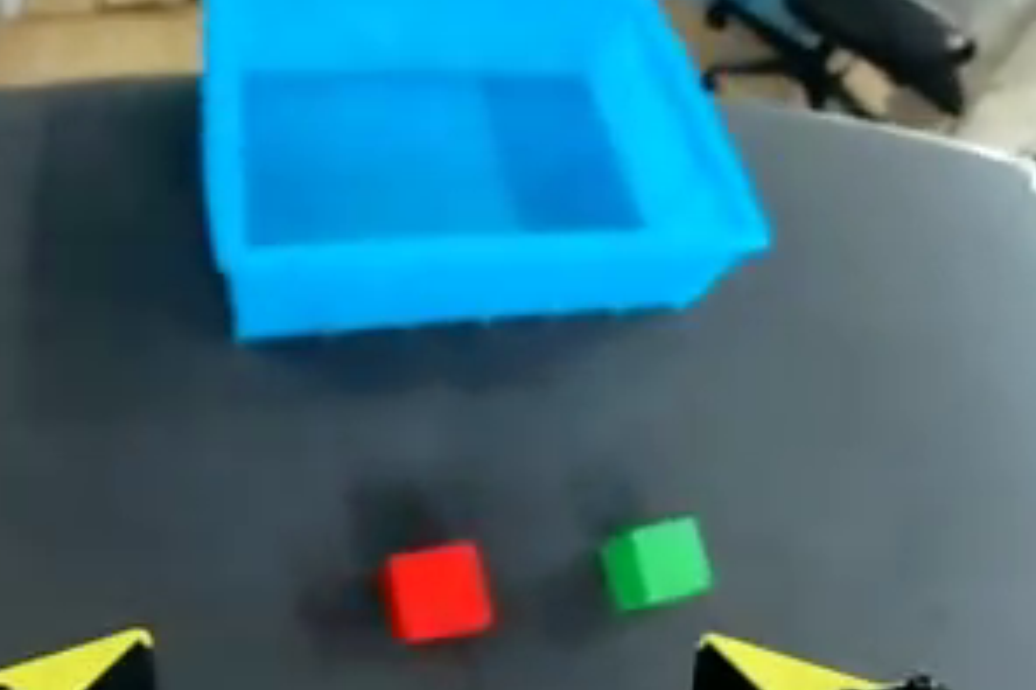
> If a card slides sideways across the lens and the red cube @ column 435, row 586 is still visible after the green cube @ column 652, row 565 is hidden, which side did the card come from, left or right?
A) right B) left
A)
> To describe the blue plastic box @ column 442, row 145 compared to the red cube @ column 435, row 586 in real life, which word is inaccurate, smaller or bigger?
A) smaller B) bigger
A)
> A speaker who always confuses left and right asks for 'the right one' of the red cube @ column 435, row 586 and the green cube @ column 652, row 565 in this picture. Which do they actually want, the red cube @ column 435, row 586 or the green cube @ column 652, row 565?
A) the green cube B) the red cube
B)
